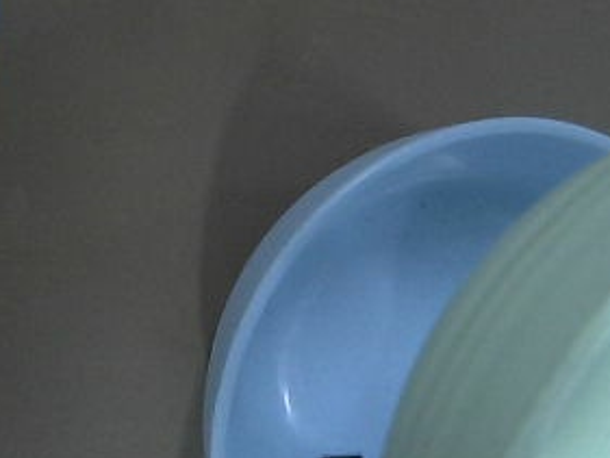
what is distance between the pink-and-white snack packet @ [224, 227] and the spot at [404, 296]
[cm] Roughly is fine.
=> No pink-and-white snack packet in this image
